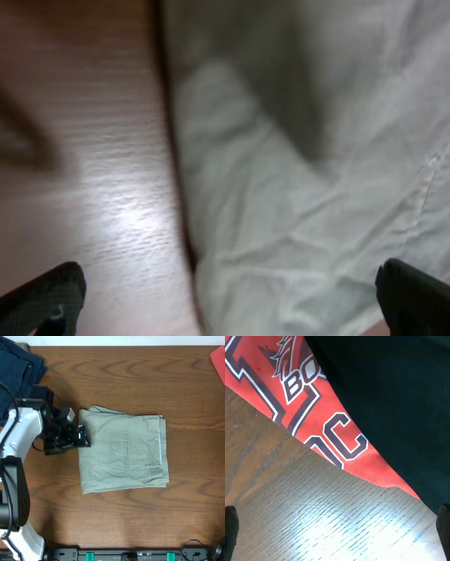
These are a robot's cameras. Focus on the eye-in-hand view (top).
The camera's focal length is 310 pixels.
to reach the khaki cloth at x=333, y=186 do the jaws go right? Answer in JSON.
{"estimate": true}
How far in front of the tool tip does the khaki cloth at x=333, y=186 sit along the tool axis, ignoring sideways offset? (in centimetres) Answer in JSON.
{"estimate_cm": 8.9}
